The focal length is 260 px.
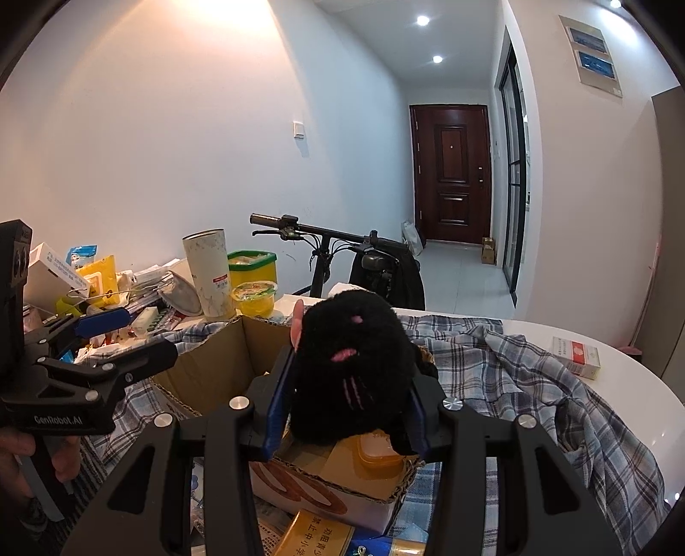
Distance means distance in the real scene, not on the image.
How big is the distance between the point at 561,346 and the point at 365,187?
2065mm

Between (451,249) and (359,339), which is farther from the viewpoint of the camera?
(451,249)

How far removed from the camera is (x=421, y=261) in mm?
3157

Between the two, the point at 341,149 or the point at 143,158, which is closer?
the point at 143,158

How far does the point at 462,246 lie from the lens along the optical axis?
3.679 m

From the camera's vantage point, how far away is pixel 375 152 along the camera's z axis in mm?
2232

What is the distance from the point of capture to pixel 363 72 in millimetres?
1797

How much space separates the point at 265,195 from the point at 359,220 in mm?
1092

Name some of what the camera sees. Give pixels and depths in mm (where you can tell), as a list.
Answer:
- black plush toy [355, 359]: 81 mm
- cigarette pack [576, 351]

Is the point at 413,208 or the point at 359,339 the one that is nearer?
the point at 359,339

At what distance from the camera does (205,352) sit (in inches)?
9.23

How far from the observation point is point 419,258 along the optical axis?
3.280 m

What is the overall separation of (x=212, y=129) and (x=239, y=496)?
1.092 meters

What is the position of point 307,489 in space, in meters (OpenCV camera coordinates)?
(-0.018, 0.111, 0.112)

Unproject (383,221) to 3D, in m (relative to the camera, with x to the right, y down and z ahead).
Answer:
(0.436, -0.662, 2.625)

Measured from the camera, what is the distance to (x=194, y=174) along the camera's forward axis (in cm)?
77.7

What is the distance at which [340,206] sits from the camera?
1769 millimetres

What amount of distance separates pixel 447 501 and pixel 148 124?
996mm
